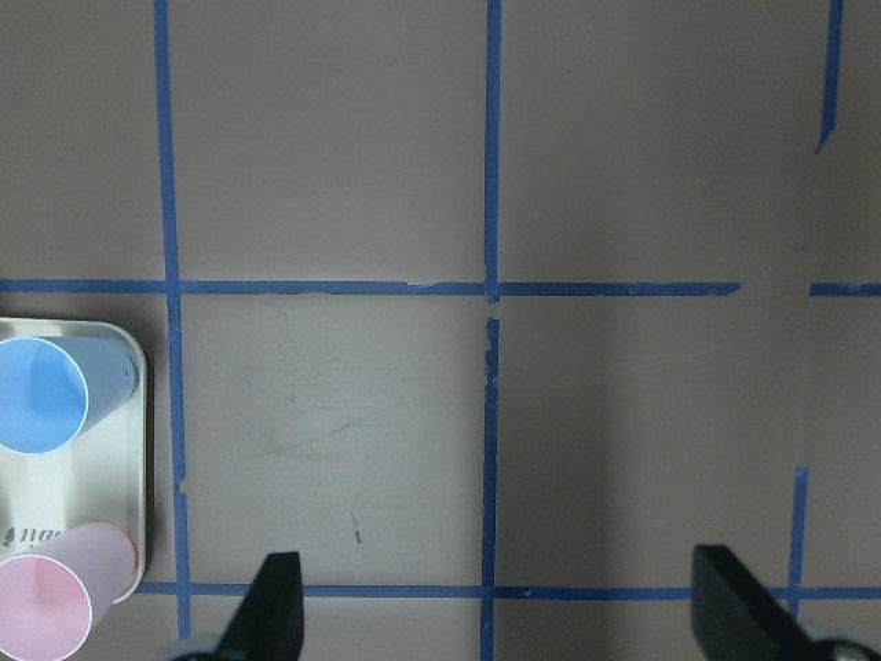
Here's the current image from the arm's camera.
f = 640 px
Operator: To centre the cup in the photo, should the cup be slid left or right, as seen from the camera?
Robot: right
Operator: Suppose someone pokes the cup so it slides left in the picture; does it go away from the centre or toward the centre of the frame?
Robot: away from the centre
